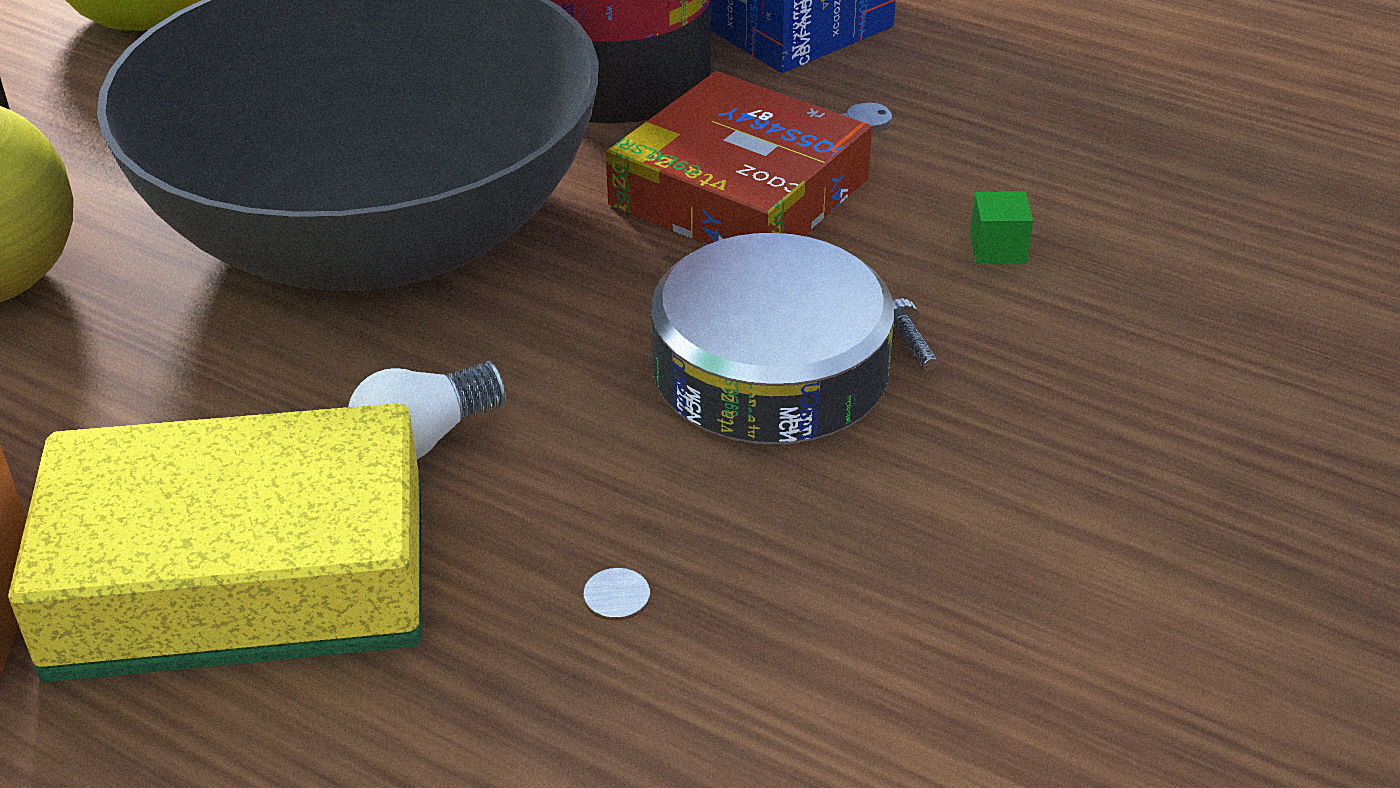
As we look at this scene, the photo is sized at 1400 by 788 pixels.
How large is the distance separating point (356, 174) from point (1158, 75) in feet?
1.187

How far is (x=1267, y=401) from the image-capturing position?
613 mm

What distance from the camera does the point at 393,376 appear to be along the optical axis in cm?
57.4

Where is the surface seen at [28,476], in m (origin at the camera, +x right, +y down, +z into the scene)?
(-0.227, 0.028, 0.585)

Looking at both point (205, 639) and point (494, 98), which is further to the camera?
point (494, 98)

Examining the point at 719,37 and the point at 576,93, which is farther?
the point at 719,37

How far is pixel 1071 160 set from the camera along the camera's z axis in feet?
2.403

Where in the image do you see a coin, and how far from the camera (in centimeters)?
(616, 594), 54.0 centimeters

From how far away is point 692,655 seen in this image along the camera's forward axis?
52.3cm

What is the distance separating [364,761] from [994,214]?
12.70 inches

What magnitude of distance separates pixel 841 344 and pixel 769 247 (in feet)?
0.198

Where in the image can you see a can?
[771,338]

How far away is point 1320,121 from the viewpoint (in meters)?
0.756

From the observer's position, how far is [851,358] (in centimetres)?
58.0

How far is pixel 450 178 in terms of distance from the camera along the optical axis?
715 millimetres

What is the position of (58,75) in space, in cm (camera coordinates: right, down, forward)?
(-29.3, -14.5, 78.9)

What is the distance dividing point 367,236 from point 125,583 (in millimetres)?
154

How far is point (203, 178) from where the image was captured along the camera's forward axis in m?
0.687

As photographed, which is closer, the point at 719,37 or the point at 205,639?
the point at 205,639
